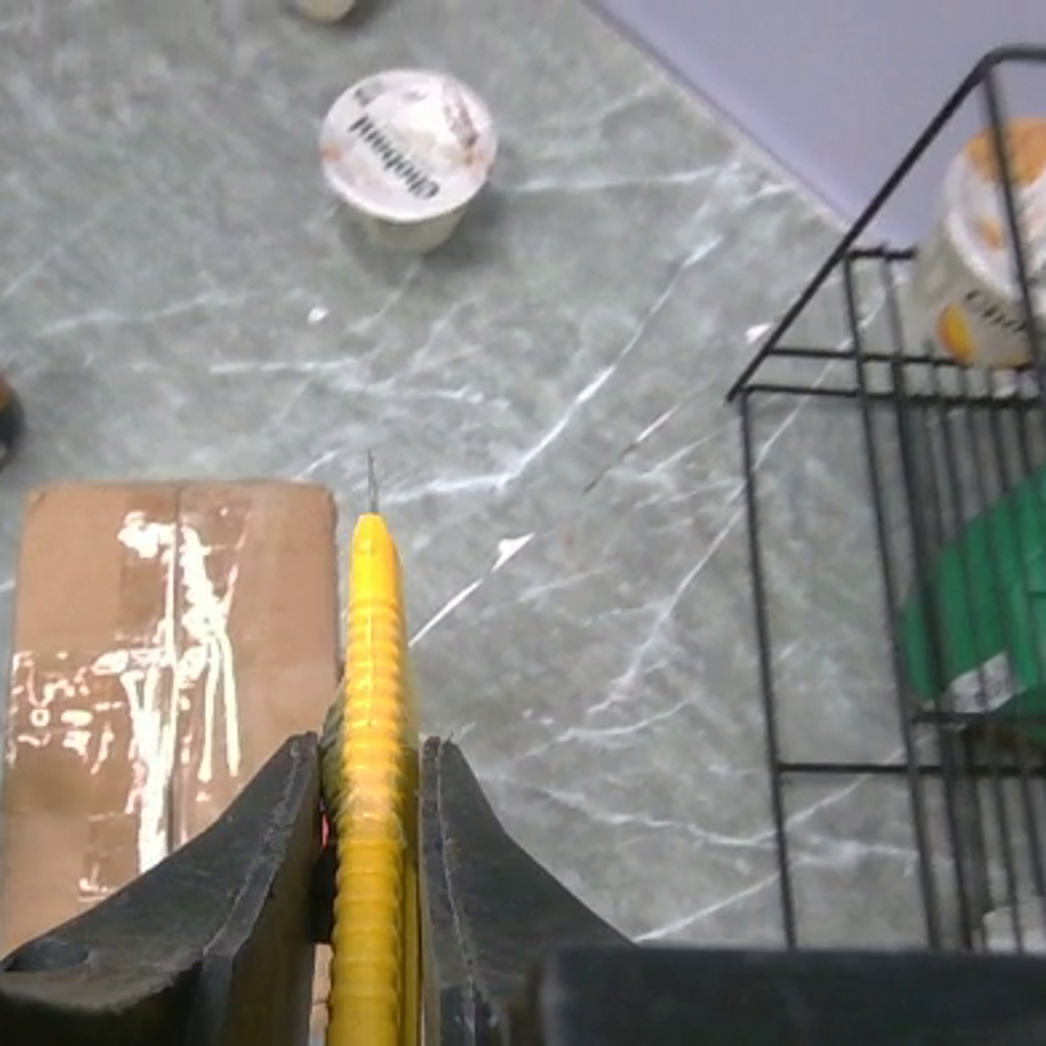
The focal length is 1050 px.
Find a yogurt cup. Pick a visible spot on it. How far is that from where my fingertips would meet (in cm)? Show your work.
Where the fingertips would meet: at (369, 764), depth ≈ 14.9 cm
Yogurt cup: at (406, 134), depth ≈ 57.0 cm
Forward = object depth - fingertip depth = 57.0 - 14.9 = 42.1 cm
Right of the fingertips ≈ 0.5 cm
Down from the fingertips ≈ -29.1 cm
Distance = √(forward² + right² + down²) = √(42.1² + 0.5² + (-29.1)²) = 51.2 cm
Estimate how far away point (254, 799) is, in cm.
11.6
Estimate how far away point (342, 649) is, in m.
0.36
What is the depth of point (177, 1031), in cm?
5.5
